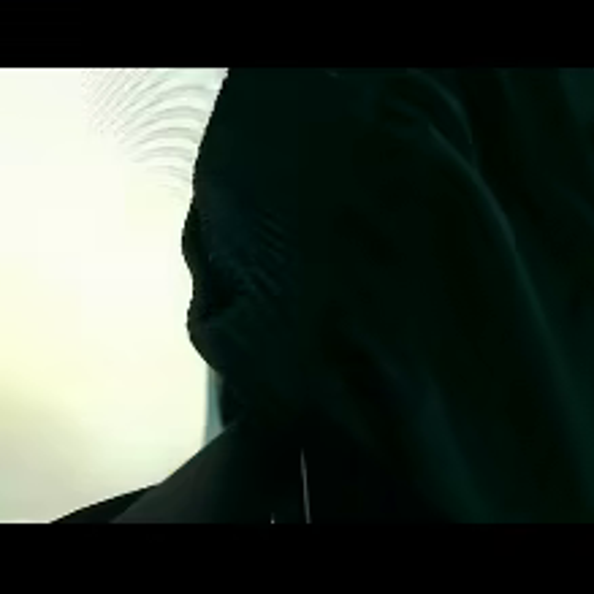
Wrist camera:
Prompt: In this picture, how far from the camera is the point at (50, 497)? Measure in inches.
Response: 7.8 in.

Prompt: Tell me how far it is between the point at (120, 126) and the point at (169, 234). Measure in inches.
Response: 1.4 in.

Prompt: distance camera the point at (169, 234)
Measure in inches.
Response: 8.2 in.

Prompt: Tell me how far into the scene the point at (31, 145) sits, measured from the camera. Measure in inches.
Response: 7.5 in.

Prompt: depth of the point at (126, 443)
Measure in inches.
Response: 8.2 in.

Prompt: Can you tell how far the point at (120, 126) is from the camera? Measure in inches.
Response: 7.9 in.

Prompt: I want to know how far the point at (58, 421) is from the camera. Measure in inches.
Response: 7.8 in.

